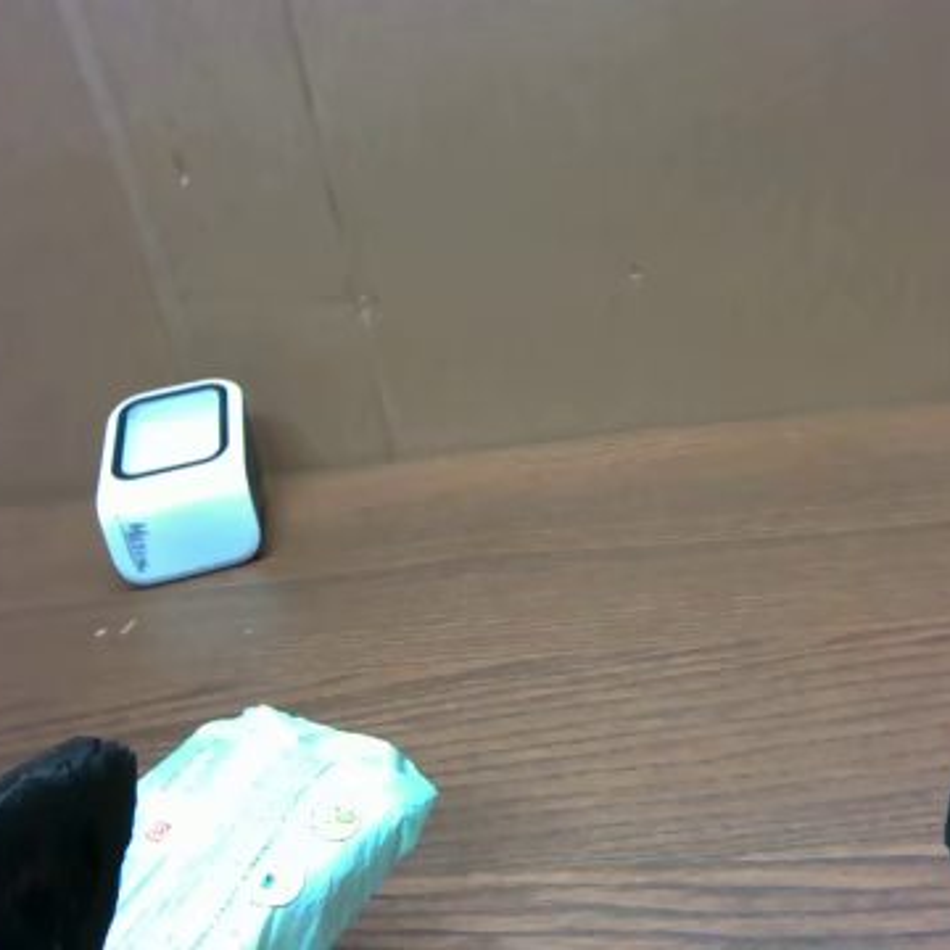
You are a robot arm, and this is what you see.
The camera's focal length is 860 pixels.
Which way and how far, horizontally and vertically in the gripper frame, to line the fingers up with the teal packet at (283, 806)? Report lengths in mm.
It's 61 millimetres left and 84 millimetres down.
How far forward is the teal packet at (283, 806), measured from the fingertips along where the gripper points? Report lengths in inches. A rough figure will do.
Approximately 3 inches.
